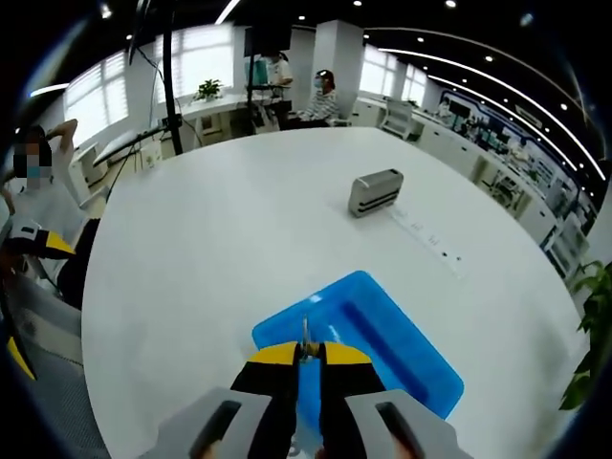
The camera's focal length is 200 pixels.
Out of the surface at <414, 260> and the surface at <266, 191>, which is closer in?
The surface at <414, 260>.
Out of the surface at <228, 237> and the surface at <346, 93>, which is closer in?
The surface at <228, 237>.
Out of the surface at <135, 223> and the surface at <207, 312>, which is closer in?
The surface at <207, 312>.
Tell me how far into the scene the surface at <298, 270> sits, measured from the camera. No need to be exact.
25 cm.
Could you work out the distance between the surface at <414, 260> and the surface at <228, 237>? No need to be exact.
28 cm.
